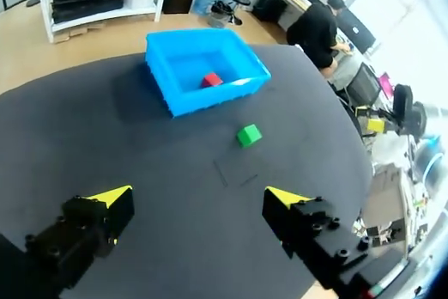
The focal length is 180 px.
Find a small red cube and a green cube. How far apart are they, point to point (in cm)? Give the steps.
Small red cube: at (211, 80), depth ≈ 35.3 cm
Green cube: at (250, 134), depth ≈ 32.2 cm
Offset across the image ≈ 12.6 cm
Depth offset = 35.3 − 32.2 = 3.1 cm
Straight-line distance = √(offset across the image² + depth offset²) = √(12.6² + 3.1²) = 13.0 cm
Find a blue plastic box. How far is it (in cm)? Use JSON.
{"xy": [181, 57], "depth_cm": 39.9}
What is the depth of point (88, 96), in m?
0.293
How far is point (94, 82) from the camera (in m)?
0.310
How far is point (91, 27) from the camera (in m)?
1.290
